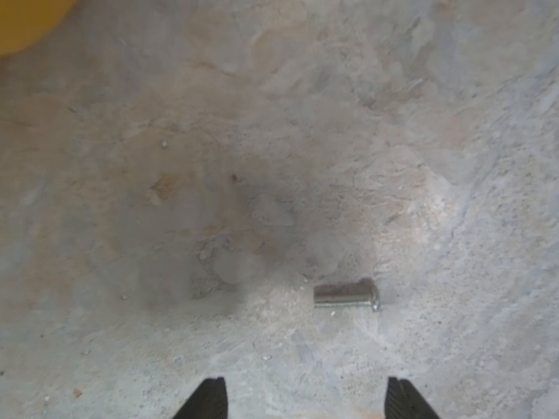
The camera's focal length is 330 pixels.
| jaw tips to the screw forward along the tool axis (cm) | 2.2 |
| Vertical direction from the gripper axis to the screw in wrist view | up |
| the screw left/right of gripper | right |
